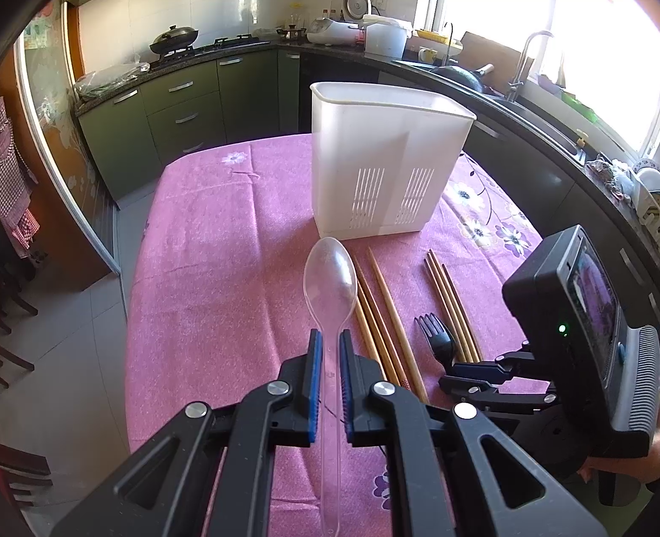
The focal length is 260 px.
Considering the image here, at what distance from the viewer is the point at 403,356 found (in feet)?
0.714

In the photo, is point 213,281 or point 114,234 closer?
point 213,281

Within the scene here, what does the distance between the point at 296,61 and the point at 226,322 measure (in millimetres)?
1552

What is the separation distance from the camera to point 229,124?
1.454m

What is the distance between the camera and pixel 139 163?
1215mm

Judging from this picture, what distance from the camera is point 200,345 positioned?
207mm

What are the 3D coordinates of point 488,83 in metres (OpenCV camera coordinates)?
(0.728, -0.856, 0.809)

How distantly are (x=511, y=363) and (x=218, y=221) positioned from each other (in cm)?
33.1

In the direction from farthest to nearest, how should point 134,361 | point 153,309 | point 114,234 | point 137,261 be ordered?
point 114,234
point 137,261
point 153,309
point 134,361

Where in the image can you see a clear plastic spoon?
[330,289]

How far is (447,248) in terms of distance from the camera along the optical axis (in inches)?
11.64

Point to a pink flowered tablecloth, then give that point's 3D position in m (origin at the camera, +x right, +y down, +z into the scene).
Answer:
(212, 251), at (-0.130, -0.020, 0.269)

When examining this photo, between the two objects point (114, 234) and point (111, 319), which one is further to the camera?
point (114, 234)

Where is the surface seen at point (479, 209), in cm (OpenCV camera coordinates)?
(23.2, -9.3, 35.2)

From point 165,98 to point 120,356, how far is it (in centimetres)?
137.0

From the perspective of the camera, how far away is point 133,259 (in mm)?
1104

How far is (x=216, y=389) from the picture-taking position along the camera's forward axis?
186mm

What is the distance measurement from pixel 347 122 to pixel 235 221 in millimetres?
187

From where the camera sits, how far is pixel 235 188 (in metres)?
0.335

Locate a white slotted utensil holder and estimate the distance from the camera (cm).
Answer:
(387, 166), 21.2 cm
